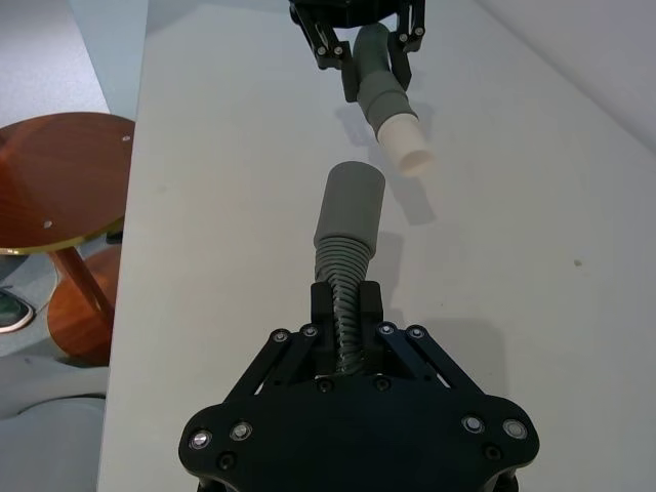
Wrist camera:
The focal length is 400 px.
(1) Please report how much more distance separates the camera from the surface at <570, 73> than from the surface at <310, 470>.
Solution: Estimated 14.9 inches.
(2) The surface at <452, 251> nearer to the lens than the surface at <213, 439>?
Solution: No
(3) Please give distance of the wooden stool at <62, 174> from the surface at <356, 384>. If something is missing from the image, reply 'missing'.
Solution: Straight line: 35.0 inches.
